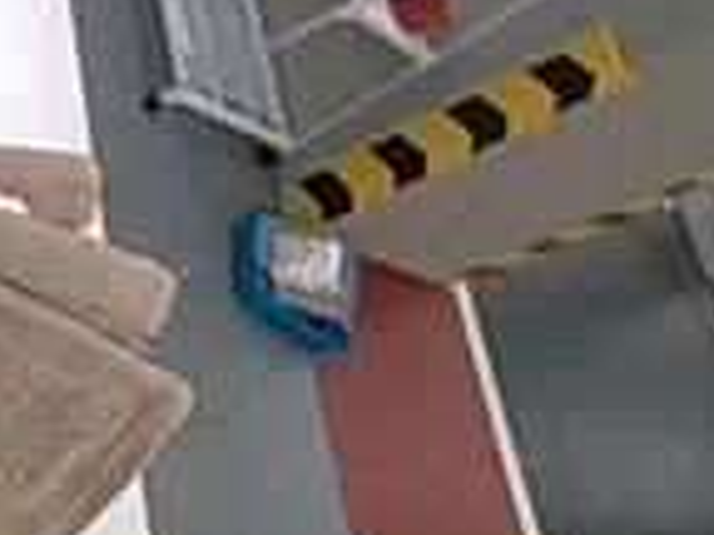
So is point (508, 304) further from the camera than 8 m, would you say?
[a] No
[b] Yes
[a] No

distance camera point (255, 2)
[a] 4.02 m
[b] 1.65 m
[c] 2.58 m
[c] 2.58 m

Measured from the camera, is point (205, 141) farther than point (547, 289)?
[a] Yes
[b] No
[b] No

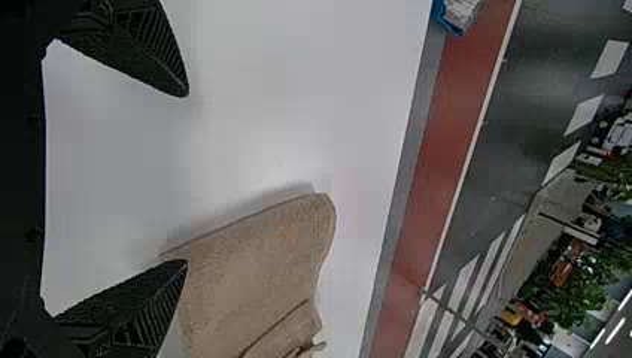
So is the towel at pixel (254, 275) further from the camera than 0.1 m, would you say?
[a] No
[b] Yes
[b] Yes

distance camera point (322, 88)
[a] 0.31 m
[b] 0.19 m
[a] 0.31 m

Measured from the camera, is point (473, 160) farther than point (194, 230)?
[a] Yes
[b] No
[a] Yes

